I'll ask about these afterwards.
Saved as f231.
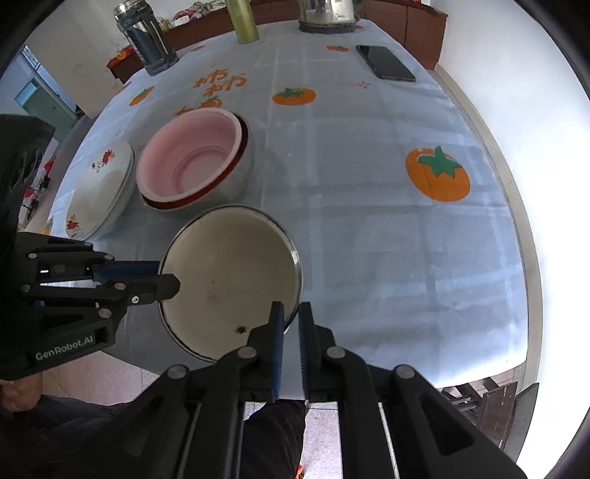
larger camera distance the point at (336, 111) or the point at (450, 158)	the point at (336, 111)
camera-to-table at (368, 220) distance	8 in
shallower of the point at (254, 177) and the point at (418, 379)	the point at (418, 379)
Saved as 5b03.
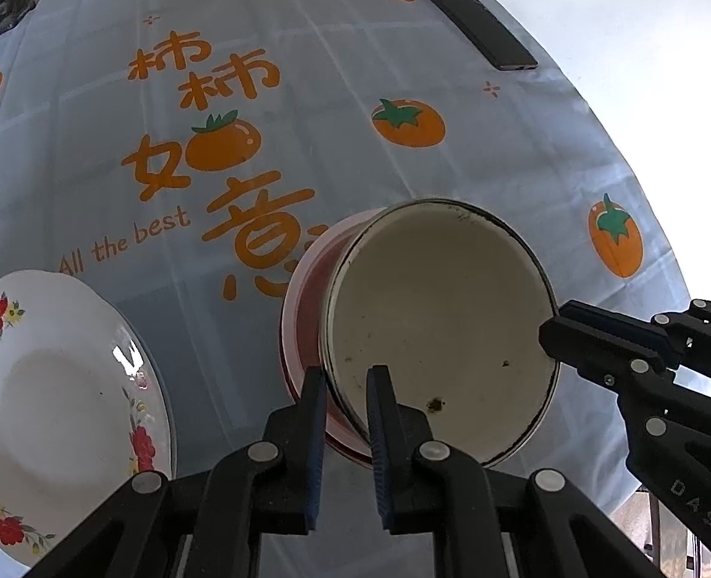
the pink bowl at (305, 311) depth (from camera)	6 in
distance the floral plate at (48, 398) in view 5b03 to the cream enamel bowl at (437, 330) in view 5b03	9 in
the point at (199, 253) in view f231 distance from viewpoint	7 in
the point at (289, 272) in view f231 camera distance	6 in
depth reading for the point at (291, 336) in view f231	7 in
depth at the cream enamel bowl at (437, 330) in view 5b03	7 in
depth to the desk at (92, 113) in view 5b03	9 in
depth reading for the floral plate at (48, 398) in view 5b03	7 in
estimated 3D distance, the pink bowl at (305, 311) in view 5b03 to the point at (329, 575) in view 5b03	7 in
